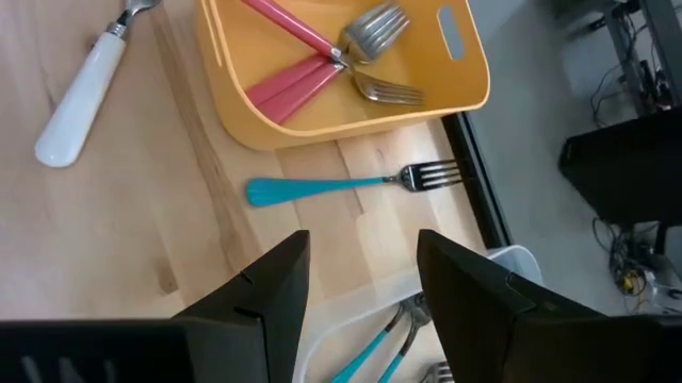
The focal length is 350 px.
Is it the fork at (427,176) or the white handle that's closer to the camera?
white handle
